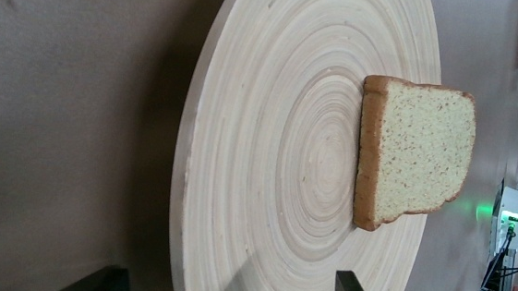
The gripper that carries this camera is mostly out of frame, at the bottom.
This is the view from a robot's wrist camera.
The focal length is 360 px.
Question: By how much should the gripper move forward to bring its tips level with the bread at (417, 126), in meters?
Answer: around 0.123 meters

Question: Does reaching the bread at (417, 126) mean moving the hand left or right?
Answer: right

